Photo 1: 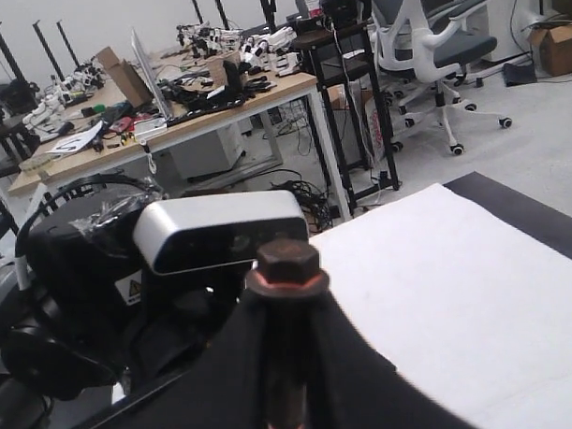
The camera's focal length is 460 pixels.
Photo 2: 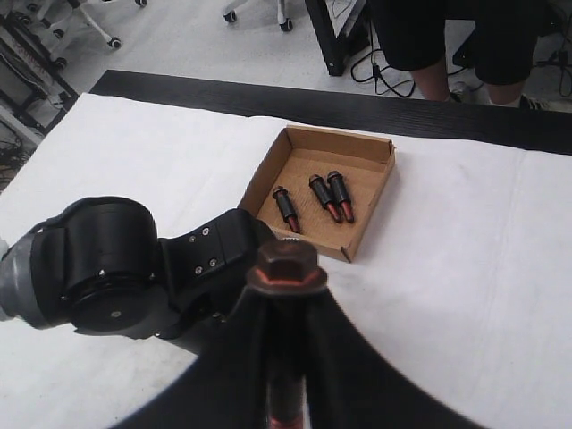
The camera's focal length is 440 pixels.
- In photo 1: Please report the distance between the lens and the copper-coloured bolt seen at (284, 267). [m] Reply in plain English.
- Its depth is about 0.10 m.
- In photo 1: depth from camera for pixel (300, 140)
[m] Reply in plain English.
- 3.16 m or so.
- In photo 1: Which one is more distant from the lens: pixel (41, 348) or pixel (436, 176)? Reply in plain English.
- My answer is pixel (436, 176).
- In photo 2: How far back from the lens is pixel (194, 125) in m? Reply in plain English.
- Depth: 0.73 m.
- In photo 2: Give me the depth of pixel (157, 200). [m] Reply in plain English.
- Roughly 0.66 m from the viewpoint.
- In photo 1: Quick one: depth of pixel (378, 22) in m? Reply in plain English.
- Around 2.32 m.
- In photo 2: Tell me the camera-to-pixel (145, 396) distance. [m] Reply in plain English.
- I'd say 0.50 m.
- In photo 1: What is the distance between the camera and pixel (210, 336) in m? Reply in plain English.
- Pixel (210, 336) sits about 0.20 m away.
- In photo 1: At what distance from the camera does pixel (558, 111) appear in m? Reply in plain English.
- Around 2.43 m.
